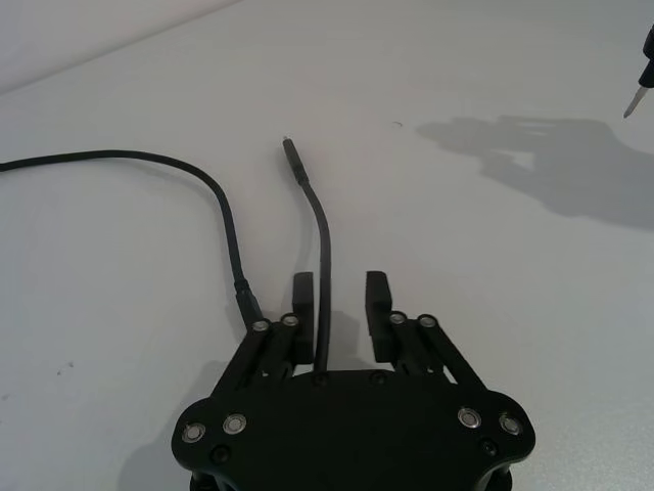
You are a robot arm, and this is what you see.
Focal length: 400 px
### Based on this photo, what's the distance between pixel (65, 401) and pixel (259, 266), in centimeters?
10.0cm

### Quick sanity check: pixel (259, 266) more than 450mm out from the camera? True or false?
false

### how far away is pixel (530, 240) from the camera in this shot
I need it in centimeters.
22.1cm

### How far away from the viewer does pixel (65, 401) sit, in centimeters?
16.0cm

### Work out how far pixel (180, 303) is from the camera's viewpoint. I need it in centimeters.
19.4cm

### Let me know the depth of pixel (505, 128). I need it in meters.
0.292m

